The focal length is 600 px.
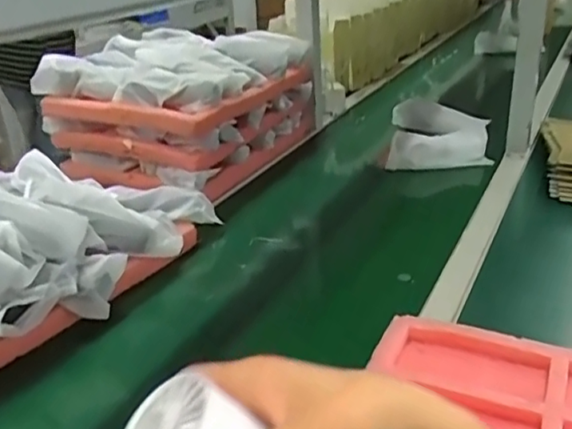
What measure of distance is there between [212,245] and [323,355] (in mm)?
993

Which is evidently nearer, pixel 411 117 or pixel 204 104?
pixel 204 104

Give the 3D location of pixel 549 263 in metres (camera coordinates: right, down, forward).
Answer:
(0.428, 0.080, 0.982)

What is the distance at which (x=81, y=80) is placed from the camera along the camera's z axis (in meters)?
1.02

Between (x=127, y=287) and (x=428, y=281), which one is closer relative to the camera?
(x=127, y=287)

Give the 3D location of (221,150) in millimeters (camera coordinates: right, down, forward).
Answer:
(-107, -106, 1005)

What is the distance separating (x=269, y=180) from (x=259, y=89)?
0.18 meters

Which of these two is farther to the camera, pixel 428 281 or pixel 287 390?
pixel 428 281

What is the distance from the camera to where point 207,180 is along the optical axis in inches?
38.68

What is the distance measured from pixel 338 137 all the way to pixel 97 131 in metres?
0.60

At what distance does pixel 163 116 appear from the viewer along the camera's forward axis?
36.48 inches

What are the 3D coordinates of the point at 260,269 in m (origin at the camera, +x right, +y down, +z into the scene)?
(-0.055, 0.116, 1.283)

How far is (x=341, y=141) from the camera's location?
146.6 centimetres

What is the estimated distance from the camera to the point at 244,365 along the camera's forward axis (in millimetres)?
286

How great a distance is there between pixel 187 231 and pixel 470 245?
48.6cm

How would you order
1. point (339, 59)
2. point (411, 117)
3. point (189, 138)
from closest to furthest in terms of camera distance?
point (189, 138) < point (411, 117) < point (339, 59)

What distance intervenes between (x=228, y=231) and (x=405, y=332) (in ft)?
1.32

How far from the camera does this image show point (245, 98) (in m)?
1.02

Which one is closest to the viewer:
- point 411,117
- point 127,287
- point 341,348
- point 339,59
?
point 127,287

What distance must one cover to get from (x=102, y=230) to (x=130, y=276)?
7.0 centimetres

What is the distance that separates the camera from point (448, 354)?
0.61 metres

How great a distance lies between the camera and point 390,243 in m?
1.41

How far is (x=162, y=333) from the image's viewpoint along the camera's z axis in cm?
81.0
